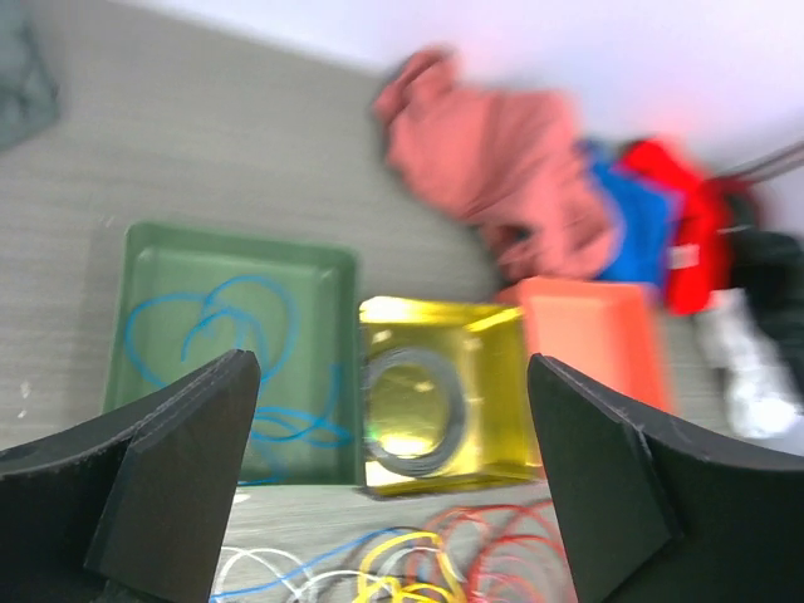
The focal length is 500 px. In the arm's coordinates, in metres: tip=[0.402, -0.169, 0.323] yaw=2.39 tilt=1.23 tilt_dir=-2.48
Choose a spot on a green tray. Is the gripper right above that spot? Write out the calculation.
Green tray: at (171, 260)
Spot straight below the gripper: (247, 430)
Offset right in the picture ≈ -0.075 m
Offset up in the picture ≈ 0.139 m
Picture right, in the arm's axes = (cos(yaw), sin(yaw)) = (cos(2.39), sin(2.39)) = (-0.731, 0.683)
Picture up, in the arm's axes = (-sin(yaw), cos(yaw)) = (-0.683, -0.731)
Move = offset right × picture right + offset up × picture up = -0.075 × (-0.731, 0.683) + 0.139 × (-0.683, -0.731) = (-0.040, -0.153) m
New position = tip + move = (0.402, -0.169) + (-0.040, -0.153) = (0.362, -0.322) m
Length of the move = √((-0.040)² + (-0.153)²) = 0.158 m
Lined up (within 0.02 m)? 0.158 ≥ 0.02, so no
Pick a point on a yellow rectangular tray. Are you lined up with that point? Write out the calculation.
Yellow rectangular tray: at (479, 342)
Spot straight below the gripper: (247, 430)
Offset right in the picture ≈ 0.232 m
Offset up in the picture ≈ 0.098 m
Picture right, in the arm's axes = (cos(yaw), sin(yaw)) = (cos(2.39), sin(2.39)) = (-0.731, 0.683)
Picture up, in the arm's axes = (-sin(yaw), cos(yaw)) = (-0.683, -0.731)
Move = offset right × picture right + offset up × picture up = 0.232 × (-0.731, 0.683) + 0.098 × (-0.683, -0.731) = (-0.237, 0.087) m
New position = tip + move = (0.402, -0.169) + (-0.237, 0.087) = (0.165, -0.082) m
Length of the move = √((-0.237)² + 0.087²) = 0.252 m
Lined up (within 0.02 m)? 0.252 ≥ 0.02, so no
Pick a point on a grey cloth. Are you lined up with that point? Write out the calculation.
Grey cloth: at (29, 109)
Spot straight below the gripper: (247, 430)
Offset right in the picture ≈ -0.193 m
Offset up in the picture ≈ 0.242 m
Picture right, in the arm's axes = (cos(yaw), sin(yaw)) = (cos(2.39), sin(2.39)) = (-0.731, 0.683)
Picture up, in the arm's axes = (-sin(yaw), cos(yaw)) = (-0.683, -0.731)
Move = offset right × picture right + offset up × picture up = -0.193 × (-0.731, 0.683) + 0.242 × (-0.683, -0.731) = (-0.024, -0.309) m
New position = tip + move = (0.402, -0.169) + (-0.024, -0.309) = (0.378, -0.478) m
Length of the move = √((-0.024)² + (-0.309)²) = 0.310 m
Lined up (within 0.02 m)? 0.310 ≥ 0.02, so no
